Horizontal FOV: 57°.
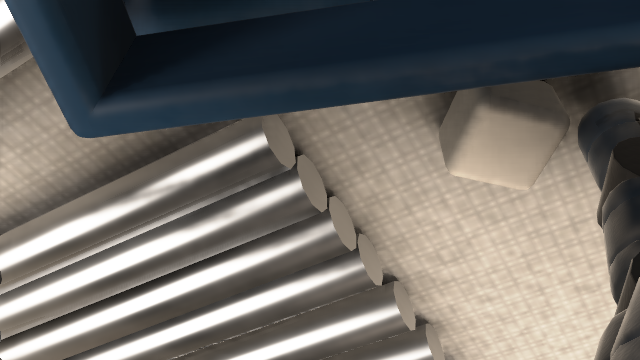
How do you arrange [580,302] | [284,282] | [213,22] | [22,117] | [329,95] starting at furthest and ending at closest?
1. [580,302]
2. [284,282]
3. [22,117]
4. [213,22]
5. [329,95]

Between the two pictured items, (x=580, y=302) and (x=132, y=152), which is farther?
(x=580, y=302)

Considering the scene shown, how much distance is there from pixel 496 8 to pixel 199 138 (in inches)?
3.22

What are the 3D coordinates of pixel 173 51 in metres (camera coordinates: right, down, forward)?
(-0.027, -0.024, 0.110)

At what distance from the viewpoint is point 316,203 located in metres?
0.148

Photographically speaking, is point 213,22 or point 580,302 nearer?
point 213,22

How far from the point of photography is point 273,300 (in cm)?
17.1

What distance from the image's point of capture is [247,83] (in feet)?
0.320

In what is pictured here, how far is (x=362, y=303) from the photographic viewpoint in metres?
0.179

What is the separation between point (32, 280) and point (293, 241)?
77mm

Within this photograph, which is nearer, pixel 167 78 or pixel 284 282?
pixel 167 78

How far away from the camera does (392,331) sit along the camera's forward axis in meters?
0.177

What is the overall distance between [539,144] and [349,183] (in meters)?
0.052

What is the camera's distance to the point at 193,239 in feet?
0.507

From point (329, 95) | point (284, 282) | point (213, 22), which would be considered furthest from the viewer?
point (284, 282)

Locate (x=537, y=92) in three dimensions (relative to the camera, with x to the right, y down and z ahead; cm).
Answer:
(4.8, -2.0, 13.2)

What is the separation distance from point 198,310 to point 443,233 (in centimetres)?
7.7

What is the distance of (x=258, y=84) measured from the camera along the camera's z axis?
0.097 metres

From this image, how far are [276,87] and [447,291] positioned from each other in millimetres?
115

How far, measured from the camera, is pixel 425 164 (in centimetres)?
15.6

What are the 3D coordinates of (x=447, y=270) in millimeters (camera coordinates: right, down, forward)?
(39, 28, 182)

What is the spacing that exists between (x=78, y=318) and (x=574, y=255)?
152mm

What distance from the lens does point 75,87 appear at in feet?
0.320
